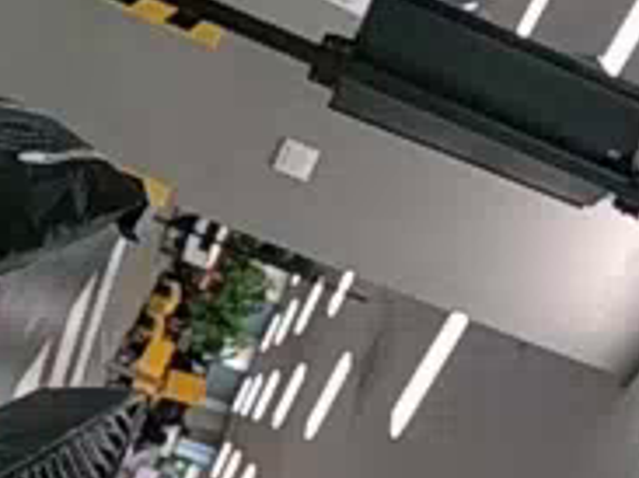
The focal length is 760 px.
### Work out which of the spot at [357, 259] and the spot at [427, 444] is closer to the camera.
The spot at [357, 259].

### The spot at [329, 221] and the spot at [392, 47]: distance (metres)?
1.07 meters

### Along the viewing direction, how far away is the spot at [329, 221] (metres)?
Somewhere near 2.62 meters.

### How far is the spot at [176, 127] from where the picture was taken (metres)?
It's 2.51 meters away.

### Which is farther out, the spot at [532, 144] or the spot at [623, 50]?
Probably the spot at [623, 50].

### Estimate the real-world distance between the spot at [623, 50] and the spot at [176, 127]. Use metres.
They're about 2.73 meters apart.

### How far apart are the spot at [532, 144] and the spot at [357, 259] in real space, point to point (metres)?
roughly 1.14 meters

